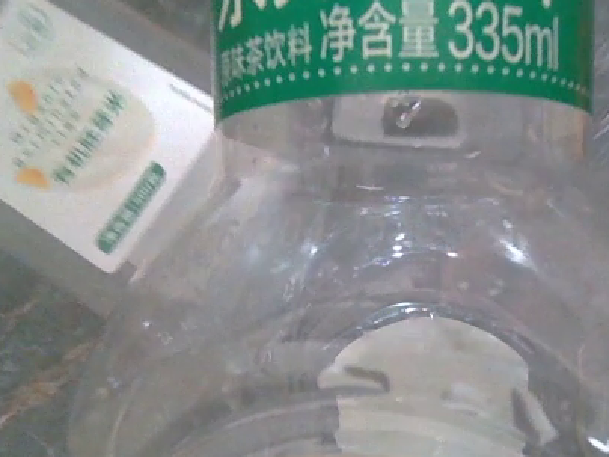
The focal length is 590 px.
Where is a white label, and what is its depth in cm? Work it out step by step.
Location: (82, 134)
Edge pixels: (14, 207), (122, 45)
Size in pixels = sqrt((122 - 14)^2 + (207 - 45)^2) = 195 px
True size ≈ 5.9 cm
Distance = focal length * true size / size in pixels = 590 * 5.9 / 195 = 17.9 cm
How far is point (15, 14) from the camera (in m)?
0.19
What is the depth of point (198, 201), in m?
0.17
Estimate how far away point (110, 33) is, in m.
0.18
